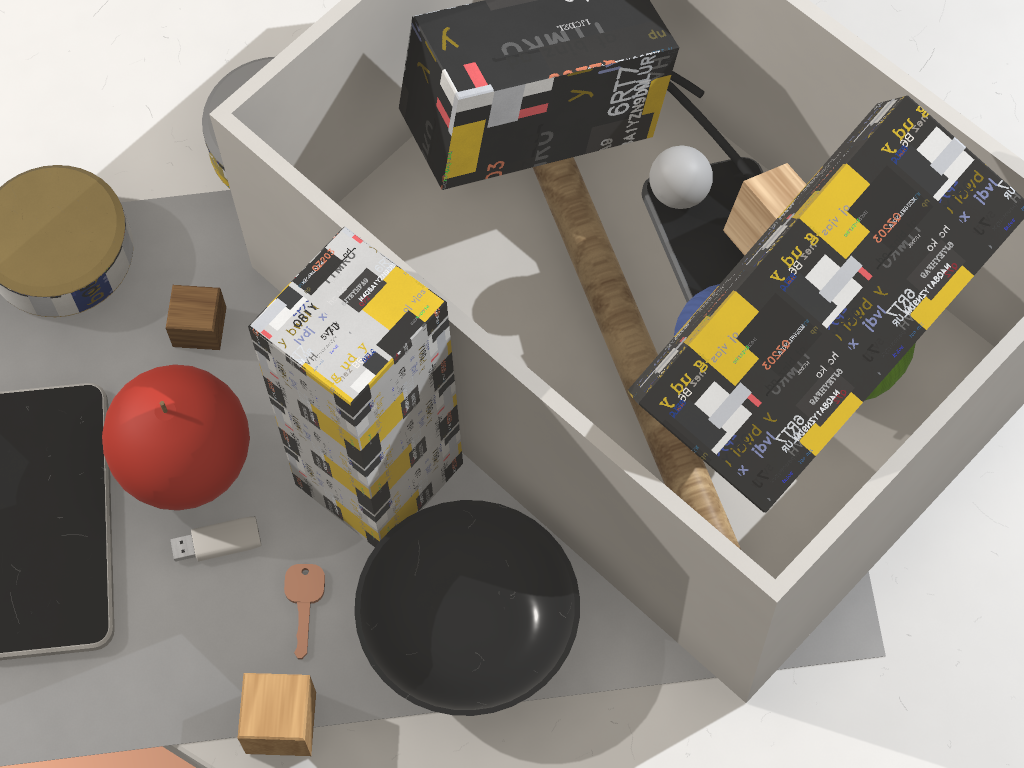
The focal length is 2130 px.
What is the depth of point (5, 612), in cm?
114.8
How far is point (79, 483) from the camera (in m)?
1.18
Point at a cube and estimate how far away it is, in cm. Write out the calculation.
Location: (196, 317)
Opposite edges: (194, 348), (198, 286)
Span in the image = sqrt((198 - 194)**2 + (348 - 286)**2) = 62 px
Real span ~ 3.6 cm
Distance = focal length * real span / span in the image = 2130 * 3.6 / 62 = 123.7 cm
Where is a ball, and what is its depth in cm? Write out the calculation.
Location: (681, 177)
Opposite edges: (650, 177), (712, 177)
Span in the image = 712 - 650 = 62 px
Real span ~ 3.3 cm
Distance = focal length * real span / span in the image = 2130 * 3.3 / 62 = 113.4 cm
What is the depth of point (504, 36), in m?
1.13
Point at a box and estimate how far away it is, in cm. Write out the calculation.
Location: (532, 82)
Opposite edges: (400, 109), (675, 41)
Span in the image = sqrt((675 - 400)**2 + (109 - 41)**2) = 283 px
Real span ~ 15.6 cm
Distance = focal length * real span / span in the image = 2130 * 15.6 / 283 = 117.4 cm
